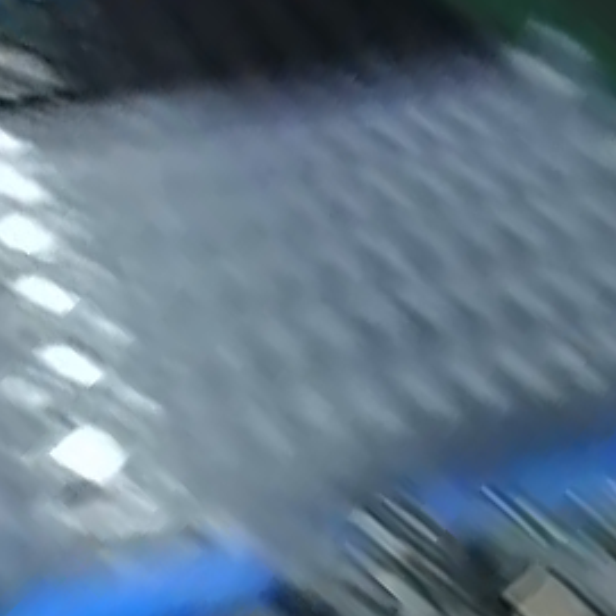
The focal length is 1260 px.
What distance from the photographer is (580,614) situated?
1.124 feet

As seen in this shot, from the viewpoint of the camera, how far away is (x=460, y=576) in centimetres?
38.8

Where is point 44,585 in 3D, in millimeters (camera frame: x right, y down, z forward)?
(-86, 91, 404)

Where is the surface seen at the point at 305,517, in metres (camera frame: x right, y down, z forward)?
(-0.001, 0.070, 0.419)

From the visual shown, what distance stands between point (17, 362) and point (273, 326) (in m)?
0.097

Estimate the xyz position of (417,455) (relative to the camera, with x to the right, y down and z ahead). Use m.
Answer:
(0.037, 0.051, 0.432)

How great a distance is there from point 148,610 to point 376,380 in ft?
0.393

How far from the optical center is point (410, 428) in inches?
17.37

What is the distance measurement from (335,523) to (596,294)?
0.505 ft

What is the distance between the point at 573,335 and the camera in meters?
0.483

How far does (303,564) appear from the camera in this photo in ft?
1.332

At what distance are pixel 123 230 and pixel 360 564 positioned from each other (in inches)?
7.82

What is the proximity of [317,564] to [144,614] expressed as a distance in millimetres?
58

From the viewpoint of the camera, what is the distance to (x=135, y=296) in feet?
1.654

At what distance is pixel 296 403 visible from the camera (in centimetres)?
45.6

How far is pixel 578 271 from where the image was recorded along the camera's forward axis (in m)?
0.510

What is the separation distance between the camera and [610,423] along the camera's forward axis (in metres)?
0.444
